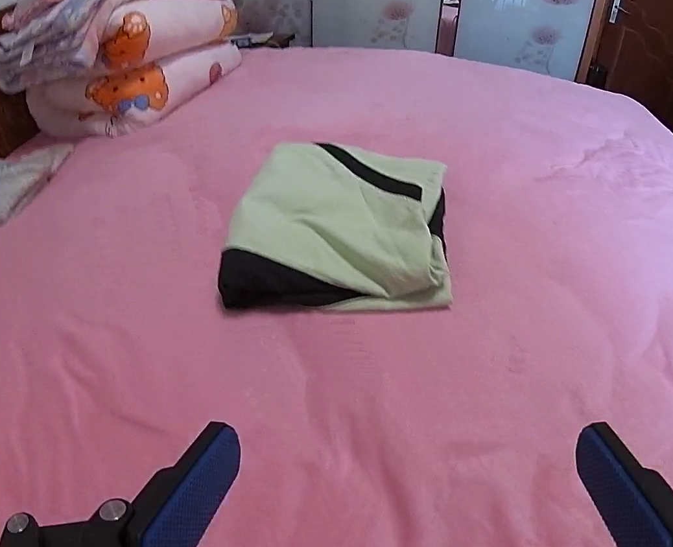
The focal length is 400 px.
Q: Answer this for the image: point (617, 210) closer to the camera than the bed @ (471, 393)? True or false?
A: False
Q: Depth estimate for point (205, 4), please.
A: 0.997m
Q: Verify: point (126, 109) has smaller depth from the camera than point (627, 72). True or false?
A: True
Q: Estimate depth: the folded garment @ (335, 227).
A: 0.484m
